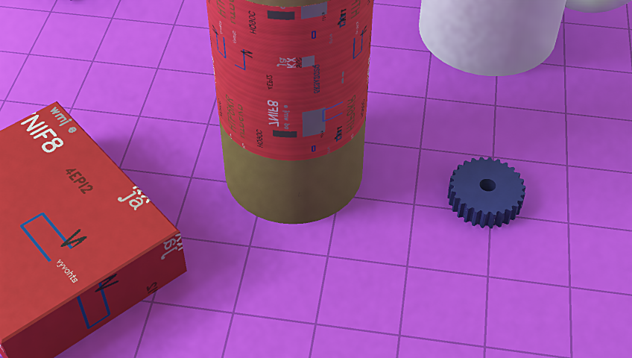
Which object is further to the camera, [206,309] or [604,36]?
[604,36]

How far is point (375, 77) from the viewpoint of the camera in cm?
45.0

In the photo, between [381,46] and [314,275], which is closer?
[314,275]

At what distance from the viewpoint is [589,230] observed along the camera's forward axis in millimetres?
392

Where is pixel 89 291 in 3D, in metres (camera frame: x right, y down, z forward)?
(-0.082, 0.041, 0.342)

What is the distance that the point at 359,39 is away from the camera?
33.3cm

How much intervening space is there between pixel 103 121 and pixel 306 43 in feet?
0.485

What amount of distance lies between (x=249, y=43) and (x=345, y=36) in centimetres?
3.3

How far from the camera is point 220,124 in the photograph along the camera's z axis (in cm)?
37.7

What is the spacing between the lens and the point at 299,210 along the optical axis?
1.269ft

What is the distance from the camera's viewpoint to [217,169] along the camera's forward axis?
413 millimetres

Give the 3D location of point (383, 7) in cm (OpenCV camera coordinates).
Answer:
(3.4, -8.7, 48.4)

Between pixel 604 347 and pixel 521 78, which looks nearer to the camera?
pixel 604 347

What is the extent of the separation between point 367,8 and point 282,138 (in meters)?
0.059

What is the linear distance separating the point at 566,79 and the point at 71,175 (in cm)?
23.4

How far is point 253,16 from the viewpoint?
311mm

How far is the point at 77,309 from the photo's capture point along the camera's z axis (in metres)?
0.343

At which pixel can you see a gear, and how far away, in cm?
(486,192), 39.3 cm
